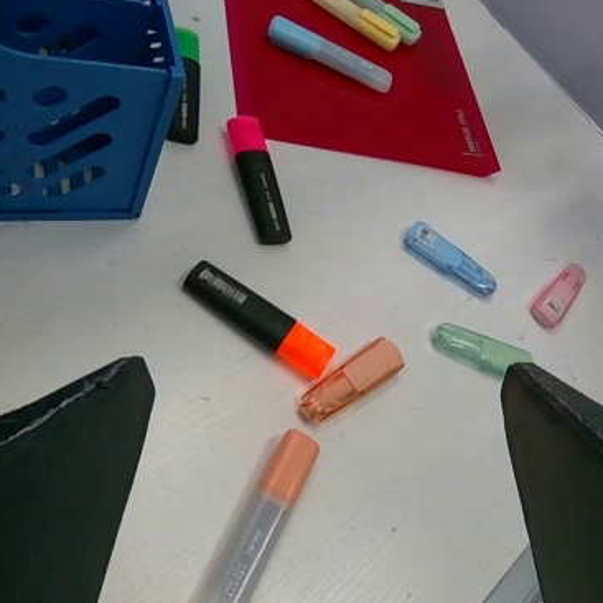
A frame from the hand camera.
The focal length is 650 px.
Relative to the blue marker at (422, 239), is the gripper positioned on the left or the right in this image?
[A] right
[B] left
B
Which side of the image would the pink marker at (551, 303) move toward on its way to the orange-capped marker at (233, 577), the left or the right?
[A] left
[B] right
A
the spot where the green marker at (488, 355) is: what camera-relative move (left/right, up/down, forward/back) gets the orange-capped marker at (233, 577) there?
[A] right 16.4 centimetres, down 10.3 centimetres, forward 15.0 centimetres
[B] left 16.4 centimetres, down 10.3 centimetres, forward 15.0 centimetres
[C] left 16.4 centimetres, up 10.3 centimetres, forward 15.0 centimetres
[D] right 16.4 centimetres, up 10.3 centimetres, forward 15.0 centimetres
D
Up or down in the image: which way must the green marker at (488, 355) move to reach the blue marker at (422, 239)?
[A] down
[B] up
B
